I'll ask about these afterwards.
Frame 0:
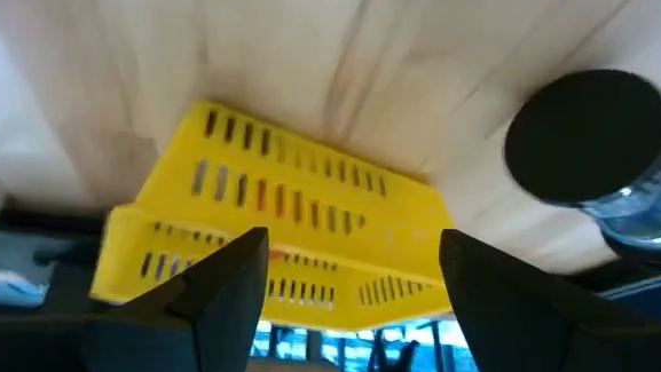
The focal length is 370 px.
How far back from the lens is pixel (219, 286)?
It's 69 millimetres away.
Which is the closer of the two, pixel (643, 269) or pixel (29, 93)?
Pixel (29, 93), by the look of it.
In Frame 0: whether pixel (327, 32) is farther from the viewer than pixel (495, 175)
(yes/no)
no
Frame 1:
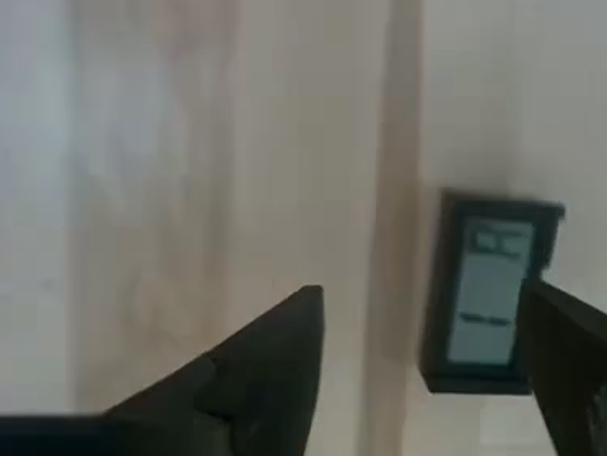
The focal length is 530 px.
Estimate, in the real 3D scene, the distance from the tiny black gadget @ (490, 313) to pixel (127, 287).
It comes to 110 millimetres.
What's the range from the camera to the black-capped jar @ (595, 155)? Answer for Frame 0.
Roughly 114 millimetres from the viewpoint.
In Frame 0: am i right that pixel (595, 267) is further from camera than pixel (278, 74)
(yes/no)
yes
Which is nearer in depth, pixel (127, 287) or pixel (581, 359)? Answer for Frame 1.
I'd say pixel (581, 359).
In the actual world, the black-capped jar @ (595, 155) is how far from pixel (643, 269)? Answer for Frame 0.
Approximately 213 millimetres.
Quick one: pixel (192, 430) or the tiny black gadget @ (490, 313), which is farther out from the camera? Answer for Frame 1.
The tiny black gadget @ (490, 313) is farther.
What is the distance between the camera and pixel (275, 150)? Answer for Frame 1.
It's roughly 159 millimetres from the lens.
